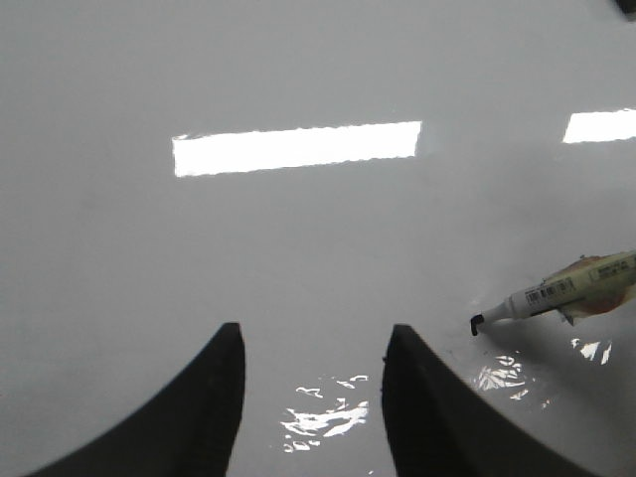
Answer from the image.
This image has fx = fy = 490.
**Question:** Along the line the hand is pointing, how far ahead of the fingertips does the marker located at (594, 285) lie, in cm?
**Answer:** 9.5 cm

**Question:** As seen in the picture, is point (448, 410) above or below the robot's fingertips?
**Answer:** below

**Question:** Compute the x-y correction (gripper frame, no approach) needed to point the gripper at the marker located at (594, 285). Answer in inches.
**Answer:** right by 4.9 in, down by 1.3 in

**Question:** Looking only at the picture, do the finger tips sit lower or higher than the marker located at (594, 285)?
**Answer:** lower

